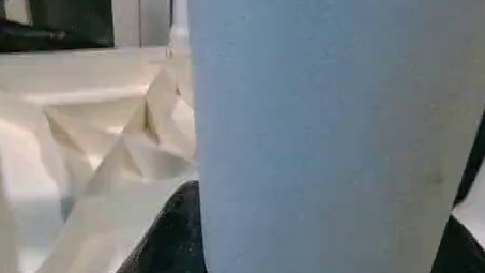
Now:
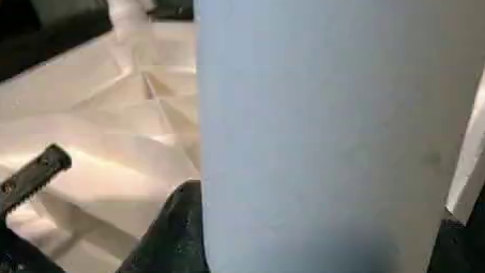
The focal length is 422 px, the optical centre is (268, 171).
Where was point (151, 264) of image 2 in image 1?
on the gripper
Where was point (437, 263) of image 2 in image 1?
on the gripper
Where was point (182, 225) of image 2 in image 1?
on the gripper
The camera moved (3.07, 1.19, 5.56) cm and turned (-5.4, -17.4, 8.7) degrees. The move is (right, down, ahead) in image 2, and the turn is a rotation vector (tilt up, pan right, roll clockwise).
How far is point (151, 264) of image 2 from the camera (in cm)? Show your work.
Same point in image 1: it moves with the camera, so can't triangulate
Depth by eye ≈ 6.5 cm
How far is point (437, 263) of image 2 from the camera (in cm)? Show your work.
Same point in image 1: it moves with the camera, so can't triangulate
Depth by eye ≈ 6.8 cm
